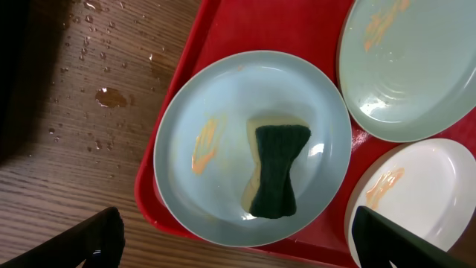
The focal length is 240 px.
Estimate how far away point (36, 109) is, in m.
0.186
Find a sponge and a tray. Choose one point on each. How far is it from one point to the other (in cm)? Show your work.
Sponge: pixel (278, 141), depth ~ 20.1 cm
Tray: pixel (294, 27), depth ~ 21.4 cm
Offset across the image ~ 10.2 cm
Depth offset = 21.4 - 20.1 = 1.3 cm
Distance = sqrt(offset across the image**2 + depth offset**2) = sqrt(10.2**2 + 1.3**2) = 10.3 cm
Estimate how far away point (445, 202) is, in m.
0.308
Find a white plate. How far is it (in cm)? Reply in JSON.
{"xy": [427, 203], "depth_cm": 30.6}
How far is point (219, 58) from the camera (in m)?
0.206
